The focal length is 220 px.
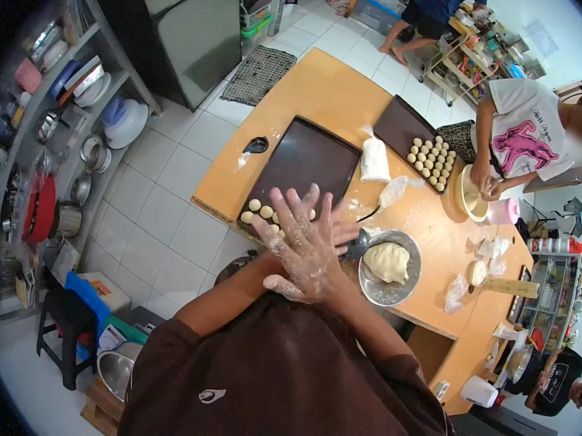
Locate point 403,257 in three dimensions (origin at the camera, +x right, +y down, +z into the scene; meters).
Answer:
(0.329, 0.117, 0.594)

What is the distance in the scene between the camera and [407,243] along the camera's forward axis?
1.993ft

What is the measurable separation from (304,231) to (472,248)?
0.89 meters

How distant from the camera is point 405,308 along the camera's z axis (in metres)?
0.69

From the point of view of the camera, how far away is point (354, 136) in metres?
0.67

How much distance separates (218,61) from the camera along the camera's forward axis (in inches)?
51.83

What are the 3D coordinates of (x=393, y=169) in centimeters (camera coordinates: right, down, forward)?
(35.1, -17.2, 70.0)

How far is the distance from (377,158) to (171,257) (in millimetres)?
1229

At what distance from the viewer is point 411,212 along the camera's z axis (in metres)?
0.69

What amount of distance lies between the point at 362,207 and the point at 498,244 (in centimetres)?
67.8

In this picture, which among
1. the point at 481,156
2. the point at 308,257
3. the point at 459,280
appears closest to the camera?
the point at 308,257

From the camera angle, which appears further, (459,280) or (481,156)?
(459,280)

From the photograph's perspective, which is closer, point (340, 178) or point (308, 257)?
point (308, 257)

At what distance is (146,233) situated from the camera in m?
1.23

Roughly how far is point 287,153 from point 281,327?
484 millimetres

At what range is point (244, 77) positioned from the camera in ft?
4.55

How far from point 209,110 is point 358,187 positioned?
1191 millimetres

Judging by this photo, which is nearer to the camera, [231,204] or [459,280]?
[231,204]

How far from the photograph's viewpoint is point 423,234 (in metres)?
0.69

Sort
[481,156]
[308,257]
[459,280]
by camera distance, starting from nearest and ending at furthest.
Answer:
[308,257], [481,156], [459,280]

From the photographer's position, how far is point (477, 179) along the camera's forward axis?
0.62m

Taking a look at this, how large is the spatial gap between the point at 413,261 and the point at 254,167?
0.55m

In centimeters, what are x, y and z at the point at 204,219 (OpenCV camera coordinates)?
(-50.6, 0.3, 124.0)
